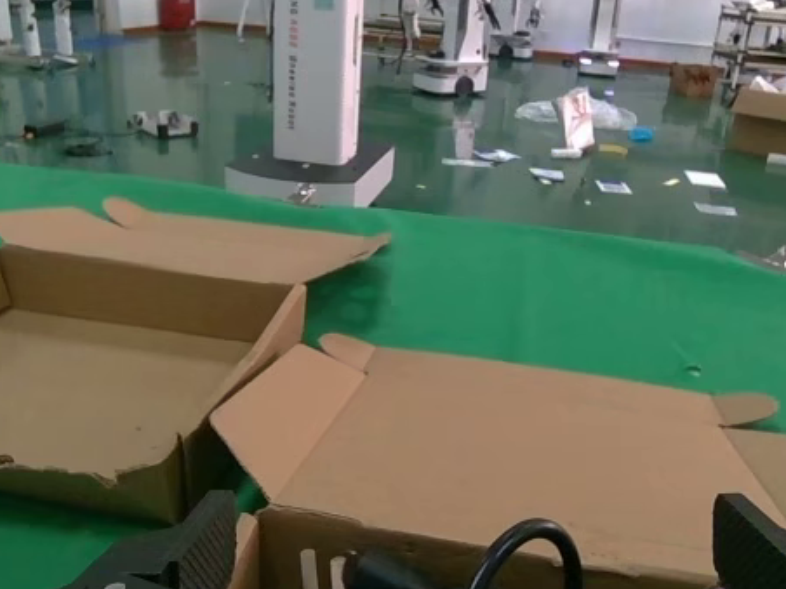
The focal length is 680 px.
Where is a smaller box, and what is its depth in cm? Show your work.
Position in the image: (691, 79)
Edge pixels: (670, 81), (717, 81)
Apparent span = 717 − 670 = 47 px
True span ≈ 40.6 cm
Depth = focal length × true span ÷ apparent span = 680 × 40.6 ÷ 47 = 587.4 cm
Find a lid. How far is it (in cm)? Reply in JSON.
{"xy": [270, 252], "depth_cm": 62.3}
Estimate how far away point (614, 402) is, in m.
0.450
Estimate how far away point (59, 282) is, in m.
0.518
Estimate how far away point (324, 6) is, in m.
2.435
